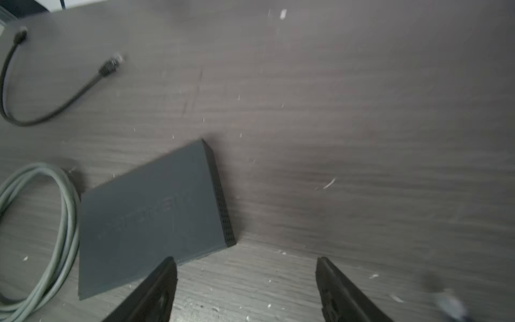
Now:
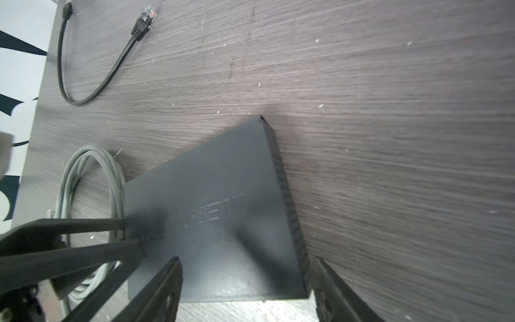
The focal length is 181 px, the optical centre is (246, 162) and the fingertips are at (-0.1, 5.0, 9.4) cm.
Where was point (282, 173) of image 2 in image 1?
[216, 176]
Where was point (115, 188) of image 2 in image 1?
[69, 199]
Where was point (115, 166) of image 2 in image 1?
[68, 181]
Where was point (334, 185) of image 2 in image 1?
[247, 182]
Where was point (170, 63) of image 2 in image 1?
[134, 99]
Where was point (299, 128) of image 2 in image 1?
[227, 148]
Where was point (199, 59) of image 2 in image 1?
[160, 99]
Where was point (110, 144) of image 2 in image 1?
[61, 162]
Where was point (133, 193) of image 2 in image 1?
[92, 200]
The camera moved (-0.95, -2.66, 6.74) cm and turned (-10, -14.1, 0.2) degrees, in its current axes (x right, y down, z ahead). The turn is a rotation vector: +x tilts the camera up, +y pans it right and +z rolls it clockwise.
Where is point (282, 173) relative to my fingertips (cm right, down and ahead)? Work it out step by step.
Same point in image 1: (216, 176)
Lens distortion: small
Without the rotation = (216, 176) rotated by (10, 14.1, -0.2) degrees = (261, 144)
Disparity in y = 144 - 173 = -29 px
Pixels from centre = 144 - 162 = -18 px
Depth = (focal length · move down - pixels from centre · move ahead) / disparity = (181 · (-2.66) - (-18) · 6.74) / (-29) = (-481.46 - (-121.32)) / (-29) = -360.14 / (-29) = 12.4 cm
Right of the camera = (x - centre x) · depth / focal length = (282 - 246) · 12.4 / 181 = 2.5 cm
Down from the camera = (y - centre y) · depth / focal length = (173 - 162) · 12.4 / 181 = 0.8 cm
From the fingertips = (right, down, depth) - fingertips = (2.5, 0.8, 12.4) - (-0.1, 5.0, 9.4) = (2.6, -4.2, 3.0) cm
Between the fingers? no
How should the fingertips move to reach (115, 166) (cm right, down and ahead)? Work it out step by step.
Same point in image 1: (68, 181)
Lens distortion: small
Without the rotation = (68, 181) rotated by (10, 14.1, -0.2) degrees = (140, 149)
Disparity in x = 140 - 115 = 25 px
Pixels from centre = 140 - 246 = -106 px
Depth = (focal length · move right - pixels from centre · move ahead) / disparity = (181 · (-0.95) - (-106) · 6.74) / 25 = (-171.95 - (-714.44)) / 25 = 542.49 / 25 = 21.7 cm
Right of the camera = (x - centre x) · depth / focal length = (115 - 246) · 21.7 / 181 = -15.7 cm
Down from the camera = (y - centre y) · depth / focal length = (166 - 162) · 21.7 / 181 = 0.5 cm
From the fingertips = (right, down, depth) - fingertips = (-15.7, 0.5, 21.7) - (-0.1, 5.0, 9.4) = (-15.6, -4.5, 12.3) cm
Between the fingers? no
